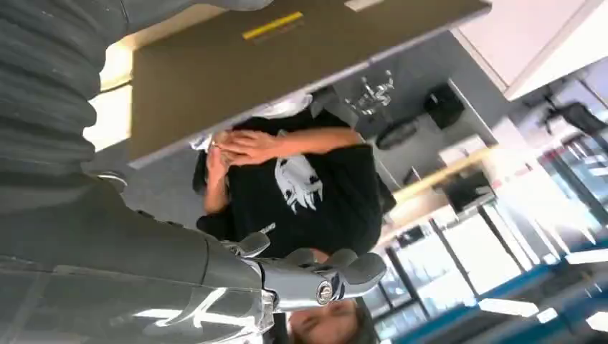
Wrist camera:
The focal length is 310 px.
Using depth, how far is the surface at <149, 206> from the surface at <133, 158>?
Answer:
around 2.30 m
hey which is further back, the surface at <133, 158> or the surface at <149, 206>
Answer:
the surface at <149, 206>
